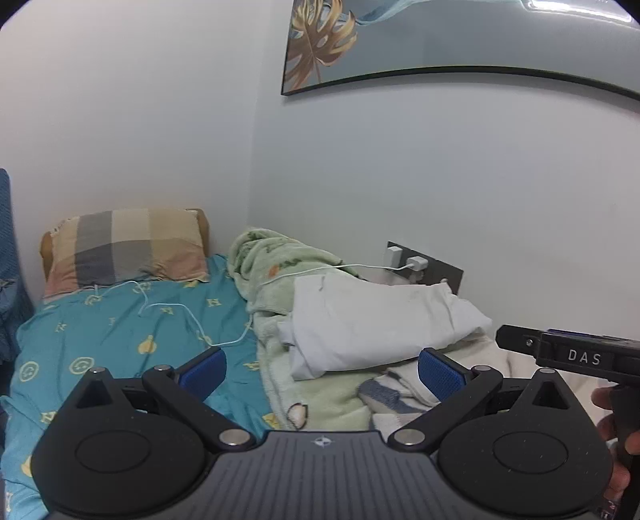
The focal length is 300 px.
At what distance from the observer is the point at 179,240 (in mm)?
1196

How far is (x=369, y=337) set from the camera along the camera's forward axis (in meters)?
0.488

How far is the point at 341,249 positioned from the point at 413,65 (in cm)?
68.2

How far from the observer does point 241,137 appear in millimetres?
1442

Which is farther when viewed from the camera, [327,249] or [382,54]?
[327,249]

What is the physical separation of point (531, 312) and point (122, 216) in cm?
151.0

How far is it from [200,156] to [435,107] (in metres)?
1.164

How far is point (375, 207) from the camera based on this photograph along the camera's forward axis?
91.8cm

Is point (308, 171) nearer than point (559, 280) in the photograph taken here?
No

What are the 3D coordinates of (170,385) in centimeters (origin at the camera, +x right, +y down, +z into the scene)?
(-4.7, 3.3, 8.0)

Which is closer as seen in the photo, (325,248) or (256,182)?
(325,248)

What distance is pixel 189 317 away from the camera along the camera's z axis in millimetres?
852

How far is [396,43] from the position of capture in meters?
0.672

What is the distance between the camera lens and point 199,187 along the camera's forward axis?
140.2cm

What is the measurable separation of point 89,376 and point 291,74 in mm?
1357

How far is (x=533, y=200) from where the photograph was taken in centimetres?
53.7

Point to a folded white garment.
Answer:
(376, 320)

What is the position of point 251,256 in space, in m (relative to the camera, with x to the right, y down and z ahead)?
(-0.249, -0.080, 1.011)
